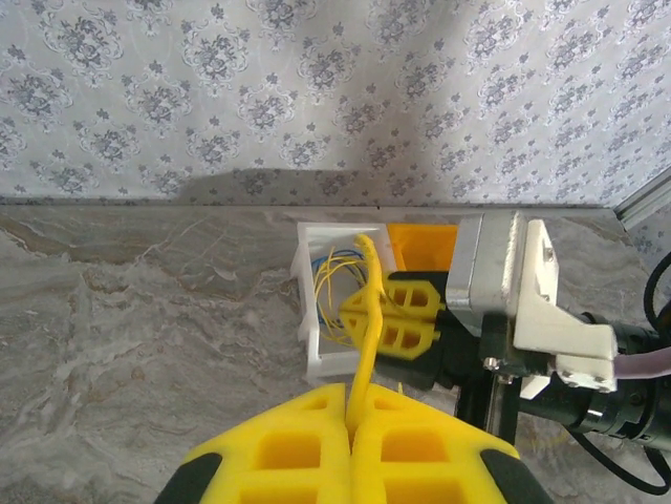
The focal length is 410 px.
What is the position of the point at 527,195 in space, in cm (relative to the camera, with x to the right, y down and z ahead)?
(34.7, -10.5, 76.0)

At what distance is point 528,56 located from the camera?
48.2cm

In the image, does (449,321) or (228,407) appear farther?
(228,407)

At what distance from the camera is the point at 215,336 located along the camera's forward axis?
49.6 centimetres

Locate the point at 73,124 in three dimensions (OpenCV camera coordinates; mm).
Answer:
(-291, -140, 444)

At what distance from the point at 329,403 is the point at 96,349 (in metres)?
0.465

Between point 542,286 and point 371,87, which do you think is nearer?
point 542,286

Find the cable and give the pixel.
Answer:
[374, 319]

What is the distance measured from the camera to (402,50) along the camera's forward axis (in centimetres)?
44.5

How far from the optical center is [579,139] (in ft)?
2.100

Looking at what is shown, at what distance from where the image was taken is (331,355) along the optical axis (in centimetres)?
47.5

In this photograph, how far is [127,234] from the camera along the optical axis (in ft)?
1.744

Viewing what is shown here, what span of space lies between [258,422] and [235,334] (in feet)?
1.477

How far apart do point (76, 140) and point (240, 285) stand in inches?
9.91

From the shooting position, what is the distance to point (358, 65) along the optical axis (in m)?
0.450

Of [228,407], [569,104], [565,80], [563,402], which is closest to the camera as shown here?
[563,402]

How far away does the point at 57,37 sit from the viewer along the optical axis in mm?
364
